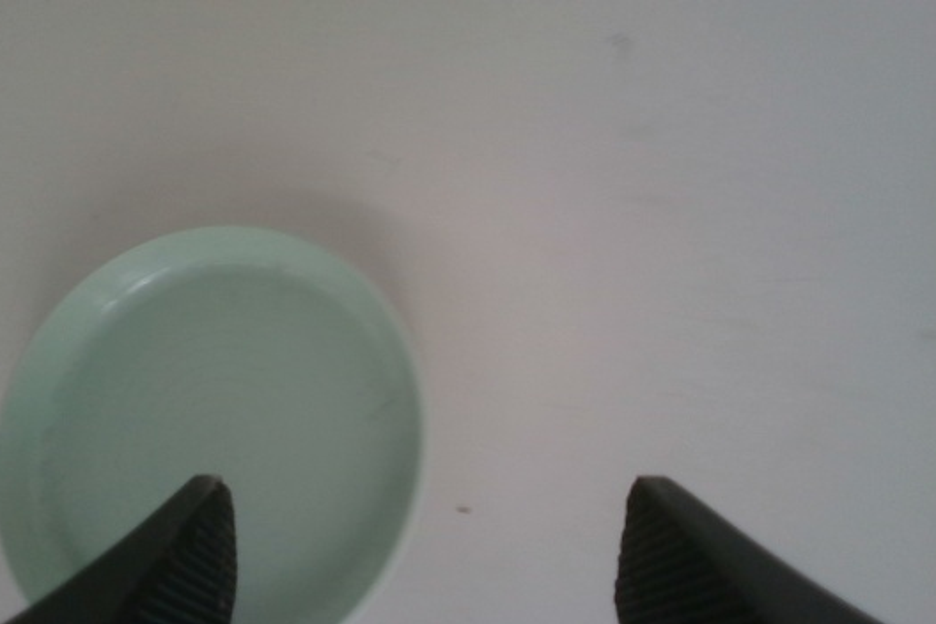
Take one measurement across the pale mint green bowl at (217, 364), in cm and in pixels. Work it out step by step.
Physical span ≈ 17.3 cm
Edge pixels: (9, 390), (420, 464)
Span in pixels = √((420 - 9)² + (464 - 390)²) = 418 px
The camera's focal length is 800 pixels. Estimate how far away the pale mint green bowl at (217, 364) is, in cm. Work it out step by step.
Depth = focal length × physical span / span in pixels = 800 × 17.3 / 418 = 33.1 cm
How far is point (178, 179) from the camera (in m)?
0.39
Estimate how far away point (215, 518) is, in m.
0.11
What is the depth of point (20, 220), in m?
0.40
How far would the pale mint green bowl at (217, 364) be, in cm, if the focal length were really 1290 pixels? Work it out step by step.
Depth = focal length × physical span / span in pixels = 1290 × 17.3 / 418 = 53.4 cm
